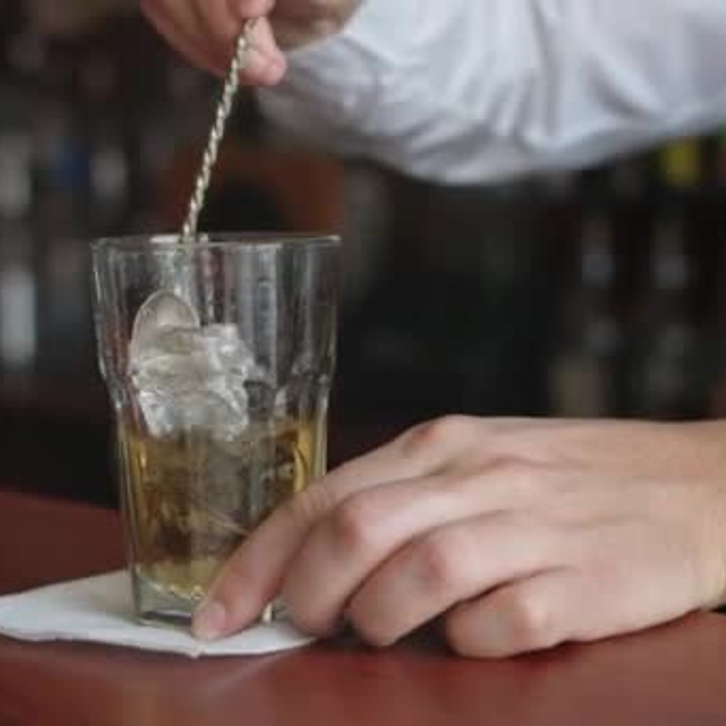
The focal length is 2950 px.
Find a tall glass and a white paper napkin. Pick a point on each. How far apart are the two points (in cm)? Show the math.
Tall glass: at (211, 395), depth ~ 97.5 cm
White paper napkin: at (100, 618), depth ~ 97.9 cm
Gap in the image plane ~ 8.3 cm
Depth gap = 97.9 - 97.5 = 0.4 cm
Total distance = sqrt(gap in the image plane**2 + depth gap**2) = sqrt(8.3**2 + 0.4**2) = 8.3 cm
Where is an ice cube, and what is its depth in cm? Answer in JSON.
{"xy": [192, 381], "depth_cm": 97.6}
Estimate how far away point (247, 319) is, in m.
0.972
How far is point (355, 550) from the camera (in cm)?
94.3
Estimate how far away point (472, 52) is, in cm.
142.3
